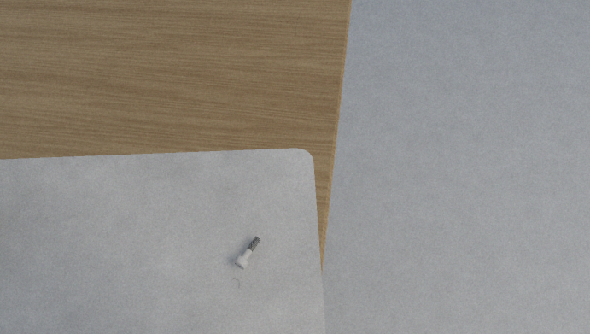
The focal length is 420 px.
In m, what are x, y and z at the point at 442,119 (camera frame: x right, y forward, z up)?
(0.548, 1.569, 0.179)

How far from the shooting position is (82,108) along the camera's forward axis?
31.2 centimetres

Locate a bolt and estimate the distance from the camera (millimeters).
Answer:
(243,258), 225 millimeters

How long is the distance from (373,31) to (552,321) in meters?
1.338

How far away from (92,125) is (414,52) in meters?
1.720

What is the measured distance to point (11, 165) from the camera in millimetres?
279

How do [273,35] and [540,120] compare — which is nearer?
[273,35]

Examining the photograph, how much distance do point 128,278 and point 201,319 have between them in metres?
0.049

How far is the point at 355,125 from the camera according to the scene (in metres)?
1.562

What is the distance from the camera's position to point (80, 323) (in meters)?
0.213

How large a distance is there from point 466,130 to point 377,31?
67.0 cm

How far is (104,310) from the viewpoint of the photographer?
0.217 m

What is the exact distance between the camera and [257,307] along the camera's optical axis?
21.6cm

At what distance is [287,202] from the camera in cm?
25.5

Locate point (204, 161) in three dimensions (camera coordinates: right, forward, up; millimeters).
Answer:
(-60, 276, 4)

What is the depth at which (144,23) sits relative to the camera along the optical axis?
14.93 inches
